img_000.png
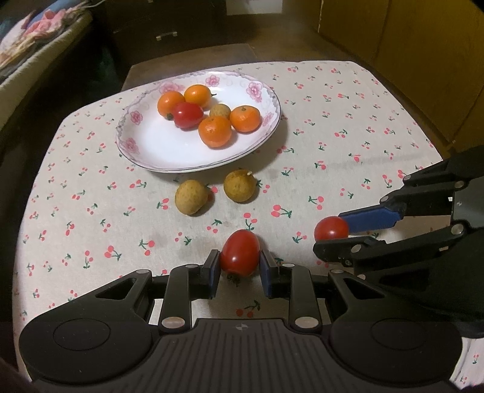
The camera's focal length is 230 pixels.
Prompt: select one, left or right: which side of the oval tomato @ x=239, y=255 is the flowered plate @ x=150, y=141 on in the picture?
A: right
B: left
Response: B

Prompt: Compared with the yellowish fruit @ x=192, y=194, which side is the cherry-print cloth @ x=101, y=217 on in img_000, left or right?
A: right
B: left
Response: B

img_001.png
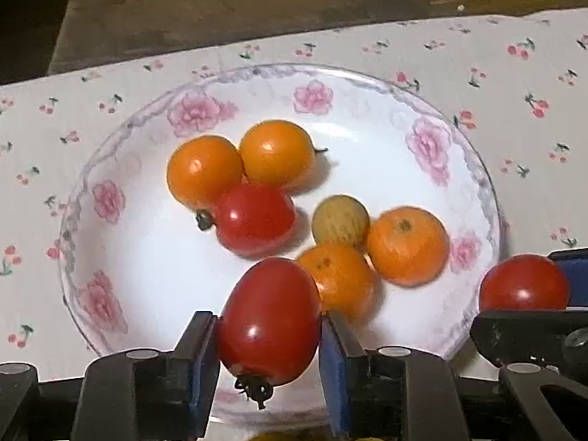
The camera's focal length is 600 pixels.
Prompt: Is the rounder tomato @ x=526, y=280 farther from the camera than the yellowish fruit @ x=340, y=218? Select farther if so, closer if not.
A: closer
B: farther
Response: A

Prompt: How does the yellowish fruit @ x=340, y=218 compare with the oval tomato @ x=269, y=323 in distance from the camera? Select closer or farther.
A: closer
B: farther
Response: B

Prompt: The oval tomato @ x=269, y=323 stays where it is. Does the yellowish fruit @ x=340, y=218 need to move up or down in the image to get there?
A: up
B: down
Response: B

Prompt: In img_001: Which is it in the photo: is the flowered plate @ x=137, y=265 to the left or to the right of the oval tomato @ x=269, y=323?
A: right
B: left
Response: B

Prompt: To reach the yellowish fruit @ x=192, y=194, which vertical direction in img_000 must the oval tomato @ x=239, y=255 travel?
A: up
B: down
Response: A

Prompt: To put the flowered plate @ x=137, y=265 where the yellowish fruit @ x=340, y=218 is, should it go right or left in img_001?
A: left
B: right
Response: B

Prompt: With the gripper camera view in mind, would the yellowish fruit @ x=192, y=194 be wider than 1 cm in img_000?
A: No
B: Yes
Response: B

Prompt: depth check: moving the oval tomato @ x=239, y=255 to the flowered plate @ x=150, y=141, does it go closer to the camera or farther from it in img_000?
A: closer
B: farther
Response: B

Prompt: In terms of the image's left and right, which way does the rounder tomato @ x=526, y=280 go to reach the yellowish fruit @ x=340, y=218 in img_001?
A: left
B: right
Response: A

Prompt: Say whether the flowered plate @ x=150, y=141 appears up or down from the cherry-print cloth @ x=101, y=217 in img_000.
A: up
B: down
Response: A

